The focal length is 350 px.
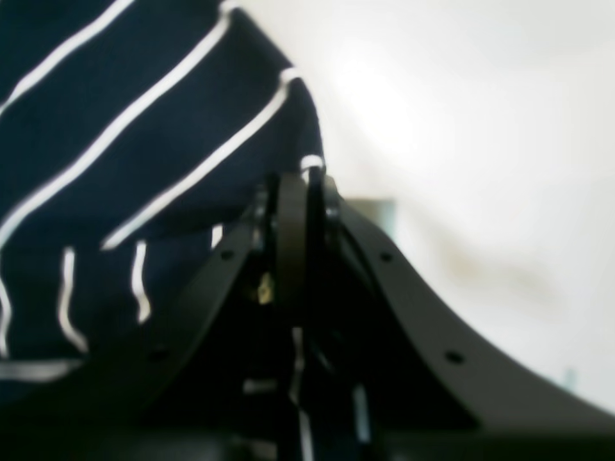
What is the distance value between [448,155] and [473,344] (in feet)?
0.245

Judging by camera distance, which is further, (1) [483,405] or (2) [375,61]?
(2) [375,61]

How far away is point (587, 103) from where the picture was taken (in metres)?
0.112

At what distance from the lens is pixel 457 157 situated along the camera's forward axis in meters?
0.117

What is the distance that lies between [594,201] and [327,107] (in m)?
0.095

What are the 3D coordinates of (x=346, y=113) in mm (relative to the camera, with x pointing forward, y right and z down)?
(116, 13, -39)

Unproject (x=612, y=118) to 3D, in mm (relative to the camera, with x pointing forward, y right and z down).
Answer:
(113, 99, -36)

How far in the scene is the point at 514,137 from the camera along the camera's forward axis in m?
0.115

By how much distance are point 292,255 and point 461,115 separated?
7.3cm

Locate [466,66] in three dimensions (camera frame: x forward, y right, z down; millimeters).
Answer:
(112, 51, -52)

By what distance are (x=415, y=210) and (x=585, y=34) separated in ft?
0.245

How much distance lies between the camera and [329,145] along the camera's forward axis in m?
0.117

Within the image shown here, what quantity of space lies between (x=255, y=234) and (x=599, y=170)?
11.5 cm

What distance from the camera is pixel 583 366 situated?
12.8 centimetres

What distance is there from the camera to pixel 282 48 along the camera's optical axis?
0.114 meters

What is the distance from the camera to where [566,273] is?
122 mm

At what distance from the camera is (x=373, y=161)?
11.8 centimetres

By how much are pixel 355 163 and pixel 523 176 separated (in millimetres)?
56

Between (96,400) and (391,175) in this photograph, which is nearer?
(96,400)

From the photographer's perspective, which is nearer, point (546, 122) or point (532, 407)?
point (532, 407)

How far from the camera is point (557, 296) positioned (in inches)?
4.86
